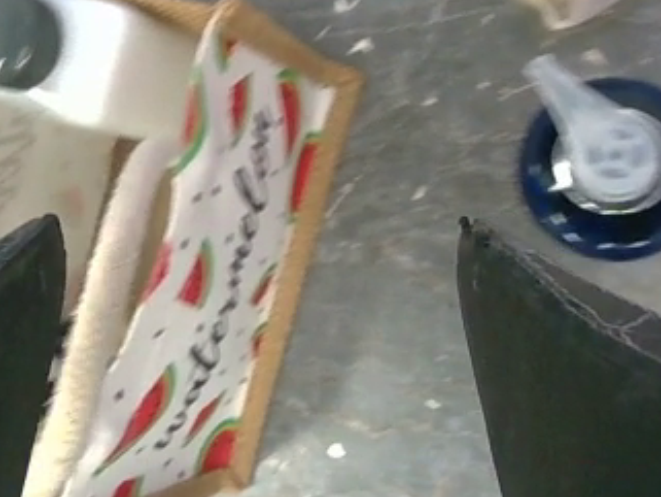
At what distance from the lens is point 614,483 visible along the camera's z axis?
88 mm

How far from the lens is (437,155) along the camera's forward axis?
395mm

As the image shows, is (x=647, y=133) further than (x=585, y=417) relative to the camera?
Yes

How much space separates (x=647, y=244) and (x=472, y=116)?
164mm

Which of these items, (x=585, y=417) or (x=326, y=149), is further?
(x=326, y=149)

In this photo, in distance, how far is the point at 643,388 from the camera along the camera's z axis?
8.1cm

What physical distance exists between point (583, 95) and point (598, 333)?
12.2 cm

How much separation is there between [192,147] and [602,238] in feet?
0.43

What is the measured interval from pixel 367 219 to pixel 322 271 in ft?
0.12

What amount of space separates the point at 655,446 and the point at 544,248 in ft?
1.02

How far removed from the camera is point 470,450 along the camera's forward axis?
394 mm

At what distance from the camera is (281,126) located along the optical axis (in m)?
0.35

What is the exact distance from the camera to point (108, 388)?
274 millimetres

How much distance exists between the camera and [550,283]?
0.369ft

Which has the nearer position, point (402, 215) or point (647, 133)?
point (647, 133)

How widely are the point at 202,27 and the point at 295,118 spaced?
8.7 cm

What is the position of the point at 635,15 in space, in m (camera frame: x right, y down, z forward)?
(0.139, -0.106, 0.366)

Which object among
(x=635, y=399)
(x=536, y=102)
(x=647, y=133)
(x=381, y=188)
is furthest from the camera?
(x=381, y=188)

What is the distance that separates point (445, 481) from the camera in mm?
398

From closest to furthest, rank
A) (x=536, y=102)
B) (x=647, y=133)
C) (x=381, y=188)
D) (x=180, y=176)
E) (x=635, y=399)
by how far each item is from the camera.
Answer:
1. (x=635, y=399)
2. (x=647, y=133)
3. (x=180, y=176)
4. (x=536, y=102)
5. (x=381, y=188)

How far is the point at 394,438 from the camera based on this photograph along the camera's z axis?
40.5 centimetres

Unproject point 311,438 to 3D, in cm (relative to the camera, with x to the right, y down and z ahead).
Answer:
(-1.0, 9.4, 41.8)

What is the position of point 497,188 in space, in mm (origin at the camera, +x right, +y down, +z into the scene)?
(78, -29, 387)
